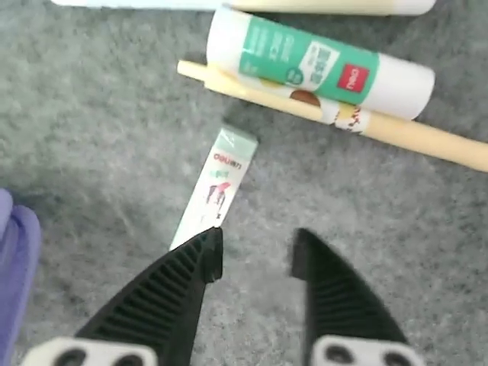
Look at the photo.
Tell me the actual length of the glue stick located at (248, 45). Measure in mm. Number only. 86
How much distance separates the camera from the beige pen located at (410, 135)? Measure in mm. Number only. 139
Where along the depth axis is the glue stick located at (248, 45), counting from the camera? Measure in mm. Number only. 127
